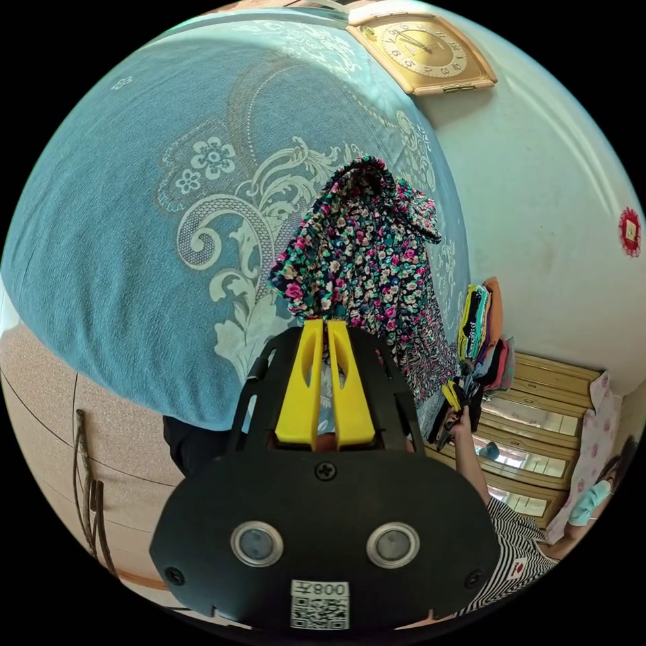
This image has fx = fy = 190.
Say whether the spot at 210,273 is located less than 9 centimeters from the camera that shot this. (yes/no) No.
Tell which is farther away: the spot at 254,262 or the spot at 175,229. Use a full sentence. Comparing the spot at 254,262 with the spot at 175,229, the object at greater depth is the spot at 254,262.
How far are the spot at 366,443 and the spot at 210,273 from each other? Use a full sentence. The spot at 366,443 and the spot at 210,273 sit about 14.3 centimeters from each other.
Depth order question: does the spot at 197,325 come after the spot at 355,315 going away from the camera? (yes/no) No.
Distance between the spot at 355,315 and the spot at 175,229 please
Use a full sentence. A string stretched from the spot at 355,315 to the spot at 175,229 would measure 20.6 centimeters.
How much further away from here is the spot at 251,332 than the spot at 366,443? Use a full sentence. In this image, the spot at 251,332 is behind the spot at 366,443 by roughly 9.2 centimeters.
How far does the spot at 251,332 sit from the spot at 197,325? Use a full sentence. Between the spot at 197,325 and the spot at 251,332, the distance is 4.5 centimeters.
